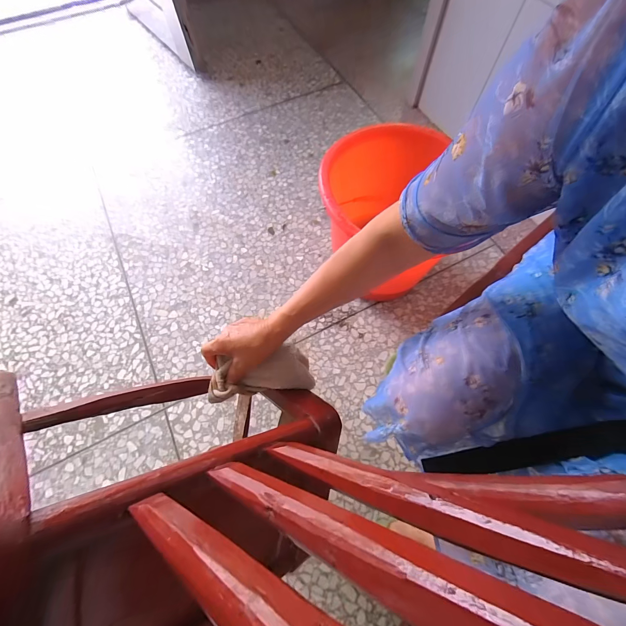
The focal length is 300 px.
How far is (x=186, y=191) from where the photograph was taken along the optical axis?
40.51 inches

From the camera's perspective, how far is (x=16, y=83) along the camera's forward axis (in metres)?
1.263

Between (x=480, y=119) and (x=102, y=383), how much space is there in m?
0.910

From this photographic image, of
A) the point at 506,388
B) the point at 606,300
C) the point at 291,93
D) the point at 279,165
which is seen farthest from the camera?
the point at 291,93

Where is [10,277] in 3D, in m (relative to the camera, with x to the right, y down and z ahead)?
(-0.926, -0.110, 0.908)

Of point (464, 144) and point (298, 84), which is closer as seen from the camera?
point (464, 144)

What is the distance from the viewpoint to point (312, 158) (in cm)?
107.1

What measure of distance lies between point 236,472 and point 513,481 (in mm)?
243

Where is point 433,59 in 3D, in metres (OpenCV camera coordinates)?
(0.450, -0.943, 1.106)

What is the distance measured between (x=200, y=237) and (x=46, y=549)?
33.66 inches

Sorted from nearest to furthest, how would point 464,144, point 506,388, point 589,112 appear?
point 589,112, point 464,144, point 506,388

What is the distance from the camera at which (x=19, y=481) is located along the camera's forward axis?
23.5 centimetres

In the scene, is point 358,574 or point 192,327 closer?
point 358,574

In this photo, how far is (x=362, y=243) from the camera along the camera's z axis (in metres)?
0.353

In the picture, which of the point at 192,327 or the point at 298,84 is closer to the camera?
the point at 192,327

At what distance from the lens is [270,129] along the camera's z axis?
45.50 inches

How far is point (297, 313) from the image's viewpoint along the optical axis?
0.413 metres

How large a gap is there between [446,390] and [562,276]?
0.148 metres

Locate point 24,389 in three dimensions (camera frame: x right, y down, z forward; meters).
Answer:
(-0.736, 0.196, 0.757)

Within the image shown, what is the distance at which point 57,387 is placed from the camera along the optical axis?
2.484 ft

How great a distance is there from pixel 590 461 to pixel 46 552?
0.495m

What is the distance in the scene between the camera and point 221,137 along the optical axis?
114.9 centimetres

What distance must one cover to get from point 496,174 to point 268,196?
2.988 feet
